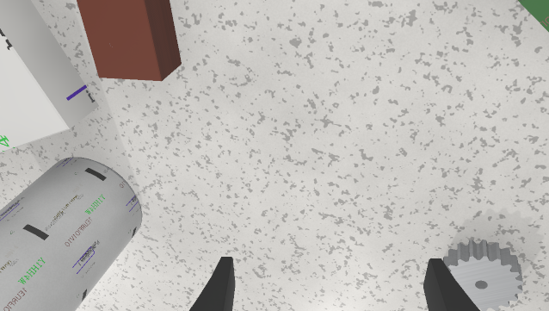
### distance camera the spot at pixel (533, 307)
27.4 cm

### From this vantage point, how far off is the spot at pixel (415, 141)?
24.2 cm

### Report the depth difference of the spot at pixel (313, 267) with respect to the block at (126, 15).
8.1 cm

